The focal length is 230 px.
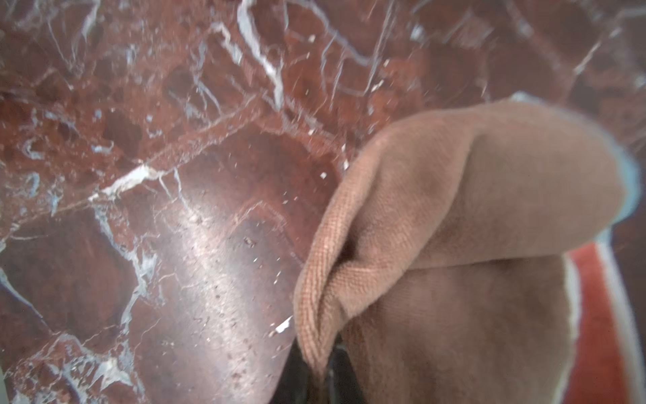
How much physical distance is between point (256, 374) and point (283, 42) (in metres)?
0.218

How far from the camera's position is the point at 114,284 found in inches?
6.03

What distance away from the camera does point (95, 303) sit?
15.2cm

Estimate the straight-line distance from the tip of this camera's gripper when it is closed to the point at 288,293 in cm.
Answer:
5.9

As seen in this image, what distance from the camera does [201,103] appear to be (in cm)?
16.7

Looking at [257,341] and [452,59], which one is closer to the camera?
[257,341]

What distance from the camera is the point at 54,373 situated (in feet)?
0.484

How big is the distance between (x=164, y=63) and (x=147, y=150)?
63 mm

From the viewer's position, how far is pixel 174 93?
0.168 meters

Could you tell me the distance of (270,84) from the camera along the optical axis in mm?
168

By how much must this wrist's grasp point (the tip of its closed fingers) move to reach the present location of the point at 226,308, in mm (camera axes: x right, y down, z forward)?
(-57, 15, 56)

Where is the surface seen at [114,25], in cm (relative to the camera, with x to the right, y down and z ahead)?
(-15.3, -12.8, 17.5)

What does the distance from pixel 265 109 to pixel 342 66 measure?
6.4 cm

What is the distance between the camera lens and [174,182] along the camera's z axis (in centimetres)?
16.1

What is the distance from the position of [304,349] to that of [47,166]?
220 millimetres

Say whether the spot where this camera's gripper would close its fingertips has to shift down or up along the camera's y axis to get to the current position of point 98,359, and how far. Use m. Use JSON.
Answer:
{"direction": "down", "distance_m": 0.045}

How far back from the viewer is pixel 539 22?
0.171 meters

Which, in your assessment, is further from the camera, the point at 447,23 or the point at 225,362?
the point at 447,23

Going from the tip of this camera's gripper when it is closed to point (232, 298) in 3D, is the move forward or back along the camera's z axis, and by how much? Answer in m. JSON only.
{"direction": "forward", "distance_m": 0.057}

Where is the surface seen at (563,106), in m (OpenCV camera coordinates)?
(0.179, -0.065, 0.164)

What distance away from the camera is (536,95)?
16.5 centimetres

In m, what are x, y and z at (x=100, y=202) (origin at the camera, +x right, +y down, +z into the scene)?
(-0.150, -0.001, 0.160)

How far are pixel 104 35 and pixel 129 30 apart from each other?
1.9 cm

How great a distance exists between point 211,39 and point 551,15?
0.257 m

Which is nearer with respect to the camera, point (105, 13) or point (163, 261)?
point (163, 261)
